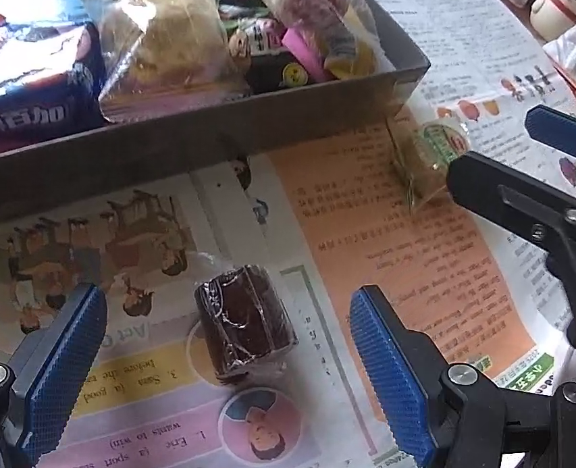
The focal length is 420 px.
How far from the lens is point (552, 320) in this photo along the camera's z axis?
0.628 ft

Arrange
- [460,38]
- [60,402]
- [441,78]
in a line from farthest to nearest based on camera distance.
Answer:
[460,38]
[441,78]
[60,402]

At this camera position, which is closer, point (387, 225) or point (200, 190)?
point (200, 190)

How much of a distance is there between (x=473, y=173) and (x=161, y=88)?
0.349ft

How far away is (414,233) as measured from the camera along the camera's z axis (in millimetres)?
186

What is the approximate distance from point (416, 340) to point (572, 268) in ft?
0.148

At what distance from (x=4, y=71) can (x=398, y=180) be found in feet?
0.585

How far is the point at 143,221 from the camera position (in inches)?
5.75

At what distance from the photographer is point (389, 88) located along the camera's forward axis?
0.183 m

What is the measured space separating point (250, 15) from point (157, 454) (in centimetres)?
17.7

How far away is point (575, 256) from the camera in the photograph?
3.53 inches

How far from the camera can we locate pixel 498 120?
0.261 metres

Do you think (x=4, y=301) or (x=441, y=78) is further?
(x=441, y=78)

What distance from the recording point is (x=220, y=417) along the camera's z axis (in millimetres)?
125

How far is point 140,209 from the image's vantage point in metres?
0.148

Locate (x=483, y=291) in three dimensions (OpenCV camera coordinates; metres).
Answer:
(0.094, 0.029, 0.184)

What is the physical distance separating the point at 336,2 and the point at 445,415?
156mm

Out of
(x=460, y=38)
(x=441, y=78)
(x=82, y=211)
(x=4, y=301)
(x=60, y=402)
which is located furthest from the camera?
(x=460, y=38)

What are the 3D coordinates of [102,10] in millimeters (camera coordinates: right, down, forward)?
(-69, -84, 129)

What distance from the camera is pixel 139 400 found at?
0.390 feet

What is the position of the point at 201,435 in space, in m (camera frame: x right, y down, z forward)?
(-0.025, 0.065, 0.120)

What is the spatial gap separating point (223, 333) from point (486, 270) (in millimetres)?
139

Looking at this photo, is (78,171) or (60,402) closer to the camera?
(60,402)
